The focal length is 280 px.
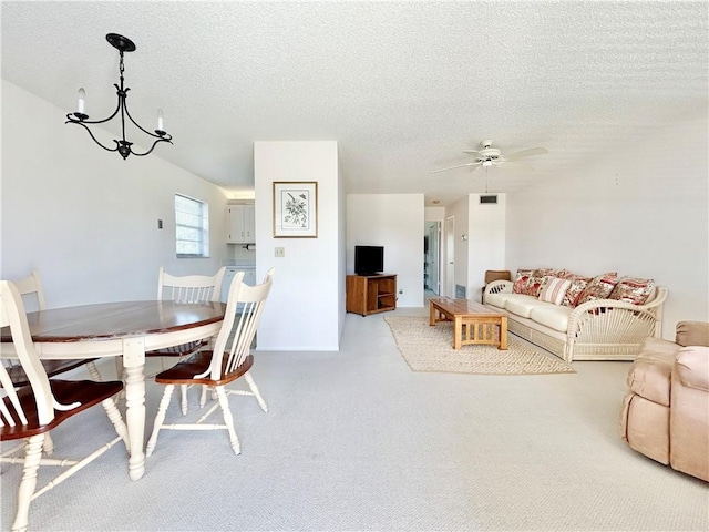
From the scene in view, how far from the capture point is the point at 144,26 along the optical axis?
1532mm

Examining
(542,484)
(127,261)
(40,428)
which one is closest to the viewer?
(40,428)

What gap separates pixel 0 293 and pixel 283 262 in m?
2.27

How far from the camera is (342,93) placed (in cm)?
216

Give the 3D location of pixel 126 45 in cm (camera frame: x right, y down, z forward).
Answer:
(-132, -127, 165)

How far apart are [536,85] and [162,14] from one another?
7.83ft

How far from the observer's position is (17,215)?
2115 millimetres

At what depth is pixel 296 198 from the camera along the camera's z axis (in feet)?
10.2

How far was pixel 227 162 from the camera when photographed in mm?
3822

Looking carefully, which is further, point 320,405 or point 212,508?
point 320,405

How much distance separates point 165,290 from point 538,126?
4731 mm

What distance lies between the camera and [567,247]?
4164 mm

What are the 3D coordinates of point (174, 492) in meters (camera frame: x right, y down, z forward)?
(-0.78, 0.98, 1.24)

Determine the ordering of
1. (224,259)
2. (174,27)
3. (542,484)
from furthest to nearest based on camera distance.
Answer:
(224,259) → (174,27) → (542,484)

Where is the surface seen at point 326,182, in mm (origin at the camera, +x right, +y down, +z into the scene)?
(-310, -918, 3125)

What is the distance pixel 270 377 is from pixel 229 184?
391cm

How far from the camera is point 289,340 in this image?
3184mm

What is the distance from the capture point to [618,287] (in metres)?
3.12

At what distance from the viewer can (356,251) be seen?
17.8 feet

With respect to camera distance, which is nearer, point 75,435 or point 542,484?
point 542,484

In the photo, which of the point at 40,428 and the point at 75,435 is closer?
the point at 40,428

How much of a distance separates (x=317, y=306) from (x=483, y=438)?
79.3 inches

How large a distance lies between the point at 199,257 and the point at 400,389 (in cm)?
403
